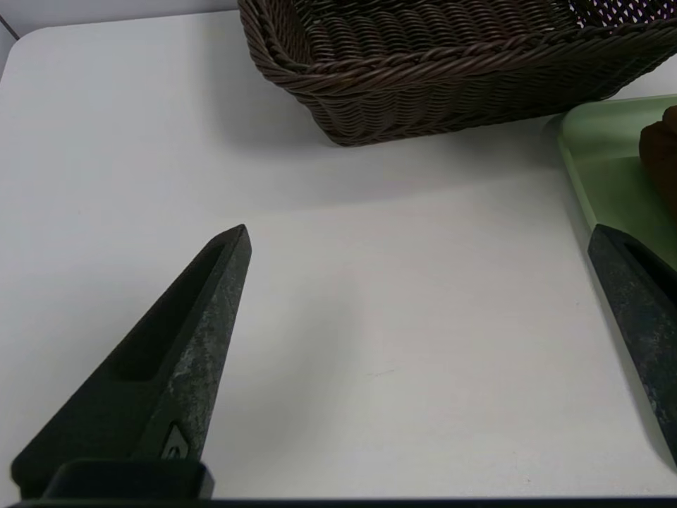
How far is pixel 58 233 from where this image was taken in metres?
0.328

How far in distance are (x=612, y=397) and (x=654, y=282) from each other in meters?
0.199

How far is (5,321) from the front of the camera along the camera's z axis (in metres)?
0.303

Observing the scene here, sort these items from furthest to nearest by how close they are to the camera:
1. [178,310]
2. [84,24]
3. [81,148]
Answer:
[84,24] → [81,148] → [178,310]

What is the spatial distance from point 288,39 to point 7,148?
233 mm

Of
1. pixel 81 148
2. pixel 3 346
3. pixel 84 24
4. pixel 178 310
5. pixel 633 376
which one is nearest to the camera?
pixel 178 310

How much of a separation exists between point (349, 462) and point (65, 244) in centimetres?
23.7

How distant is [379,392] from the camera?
0.860 feet

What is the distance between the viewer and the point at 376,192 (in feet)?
1.053

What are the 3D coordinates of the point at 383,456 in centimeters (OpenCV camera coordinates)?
(2.5, 11.1, 24.7)

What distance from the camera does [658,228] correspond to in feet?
0.946

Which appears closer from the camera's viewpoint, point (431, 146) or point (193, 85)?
point (431, 146)

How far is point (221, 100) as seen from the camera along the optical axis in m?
0.370

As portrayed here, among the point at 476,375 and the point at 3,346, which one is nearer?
the point at 476,375

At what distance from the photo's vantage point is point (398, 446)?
249mm

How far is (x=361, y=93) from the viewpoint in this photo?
0.244 m

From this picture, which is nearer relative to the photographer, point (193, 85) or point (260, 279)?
point (260, 279)

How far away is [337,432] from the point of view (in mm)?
255

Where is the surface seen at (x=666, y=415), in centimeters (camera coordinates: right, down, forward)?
(6.4, 3.1, 8.2)

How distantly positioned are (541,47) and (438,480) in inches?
9.40

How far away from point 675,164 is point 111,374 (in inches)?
12.46

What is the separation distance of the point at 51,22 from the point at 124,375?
1.519 feet

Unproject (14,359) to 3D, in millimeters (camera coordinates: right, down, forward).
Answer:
(-194, 64, 291)
